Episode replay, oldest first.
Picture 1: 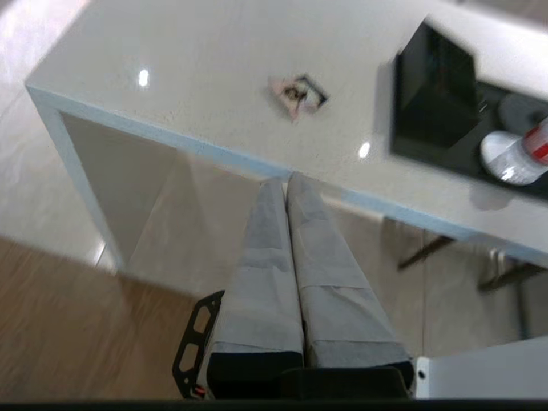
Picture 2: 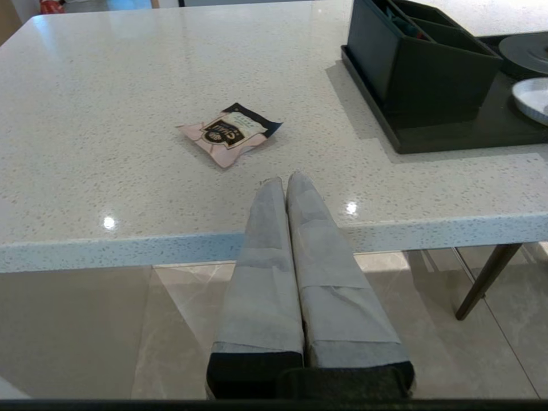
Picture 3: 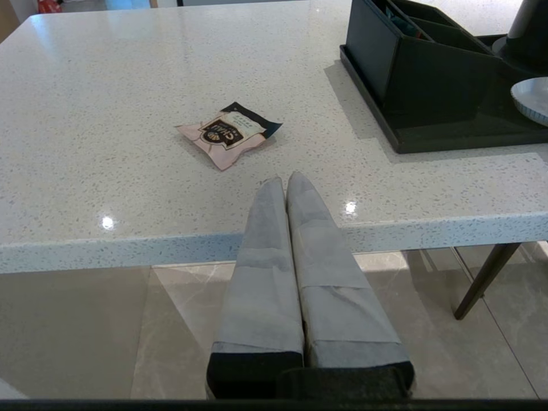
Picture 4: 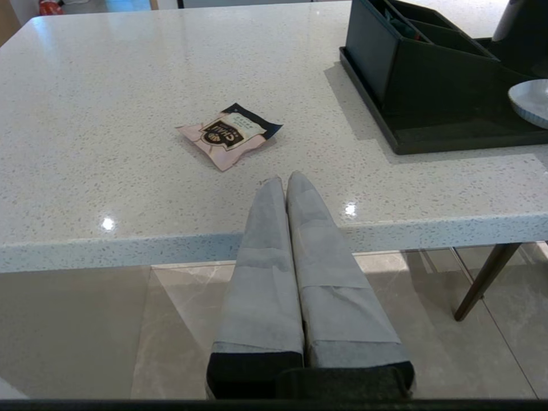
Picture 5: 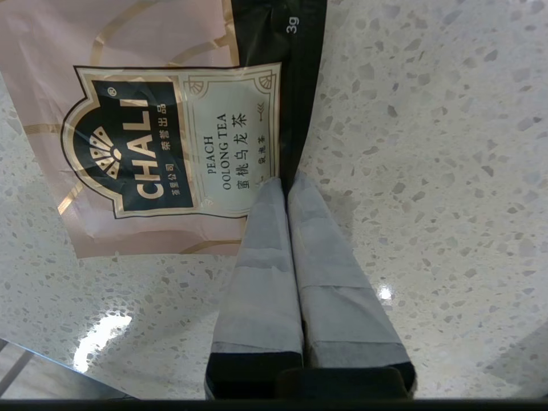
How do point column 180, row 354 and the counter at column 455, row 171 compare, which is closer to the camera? The counter at column 455, row 171
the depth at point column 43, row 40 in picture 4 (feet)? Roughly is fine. About 2 feet
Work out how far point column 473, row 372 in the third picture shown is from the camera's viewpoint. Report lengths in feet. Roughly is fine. About 4 feet
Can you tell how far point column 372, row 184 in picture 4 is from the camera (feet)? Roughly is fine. About 1 foot
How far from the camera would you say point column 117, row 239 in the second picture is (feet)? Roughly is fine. About 1 foot
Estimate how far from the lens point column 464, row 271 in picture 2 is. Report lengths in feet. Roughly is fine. About 4 feet
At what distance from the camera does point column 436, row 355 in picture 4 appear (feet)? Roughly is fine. About 4 feet
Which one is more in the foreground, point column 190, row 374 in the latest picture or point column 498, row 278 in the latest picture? Point column 498, row 278 in the latest picture
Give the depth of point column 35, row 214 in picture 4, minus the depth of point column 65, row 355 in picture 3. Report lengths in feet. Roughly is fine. -1 foot
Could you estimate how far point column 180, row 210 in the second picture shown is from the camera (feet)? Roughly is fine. About 1 foot
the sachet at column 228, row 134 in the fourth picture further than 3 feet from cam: No
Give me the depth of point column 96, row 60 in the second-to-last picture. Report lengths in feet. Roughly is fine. About 2 feet
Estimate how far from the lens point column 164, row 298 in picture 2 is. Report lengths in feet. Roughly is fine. About 4 feet
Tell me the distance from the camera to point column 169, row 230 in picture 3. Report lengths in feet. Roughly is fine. About 1 foot
